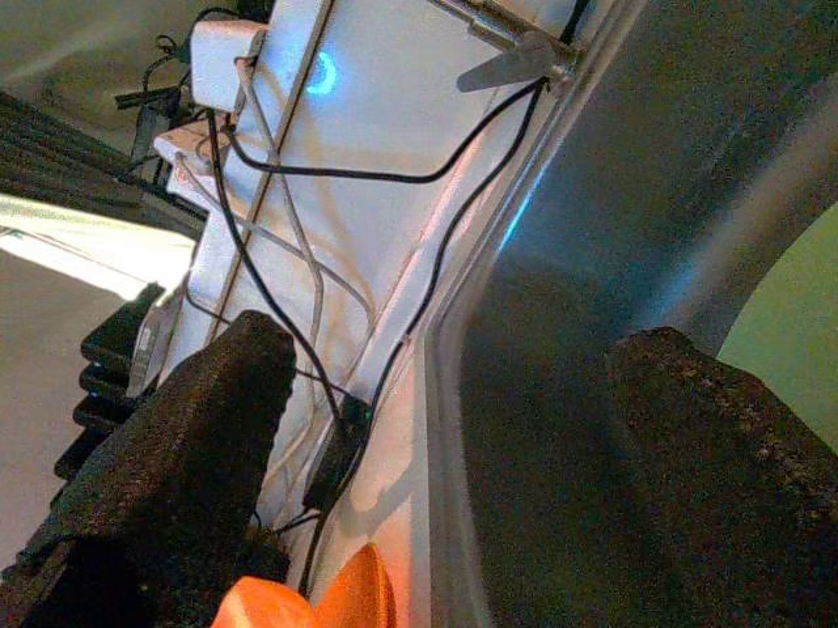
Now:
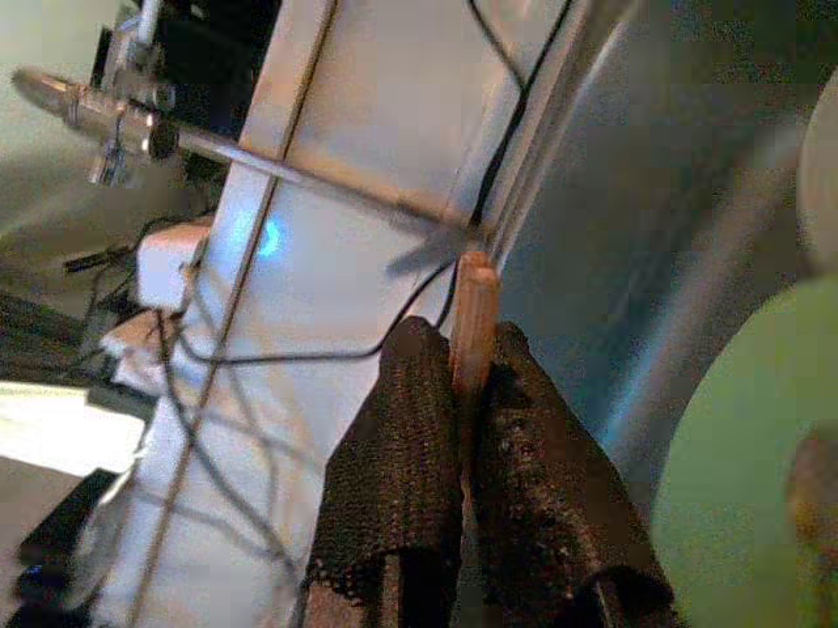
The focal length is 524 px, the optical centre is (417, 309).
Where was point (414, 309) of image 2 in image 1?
[481, 140]
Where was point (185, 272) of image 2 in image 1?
[241, 66]
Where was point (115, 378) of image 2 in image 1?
[167, 188]
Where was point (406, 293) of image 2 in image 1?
[475, 120]
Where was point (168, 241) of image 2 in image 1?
[223, 28]
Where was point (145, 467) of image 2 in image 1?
[196, 279]
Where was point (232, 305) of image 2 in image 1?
[288, 115]
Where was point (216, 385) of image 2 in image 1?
[267, 205]
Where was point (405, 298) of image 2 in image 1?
[473, 126]
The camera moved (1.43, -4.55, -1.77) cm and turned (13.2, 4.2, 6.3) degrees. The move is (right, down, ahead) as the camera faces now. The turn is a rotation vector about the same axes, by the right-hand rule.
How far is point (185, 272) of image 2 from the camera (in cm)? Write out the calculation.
Same point in image 1: (241, 66)
Lens distortion: small
With the camera's turn undone = (241, 66) rotated by (-13.2, -4.2, -6.3) degrees = (193, 217)
Shift in y = 217 - 272 = -55 px
Pixels from centre = 217 - 309 = -92 px
Depth = (focal length · move down - pixels from centre · move ahead) / shift = (524 · (-4.55) - (-92) · (-1.77)) / (-55) = (-2384.2 - 162.84) / (-55) = -2547.04 / (-55) = 46.3 cm
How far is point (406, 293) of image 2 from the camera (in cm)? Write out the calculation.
Same point in image 1: (475, 120)
Lens distortion: small
With the camera's turn undone = (475, 120) rotated by (-13.2, -4.2, -6.3) degrees = (421, 246)
Shift in y = 246 - 293 = -47 px
Pixels from centre = 246 - 309 = -63 px
Depth = (focal length · move down - pixels from centre · move ahead) / shift = (524 · (-4.55) - (-63) · (-1.77)) / (-47) = (-2384.2 - 111.51) / (-47) = -2495.71 / (-47) = 53.1 cm
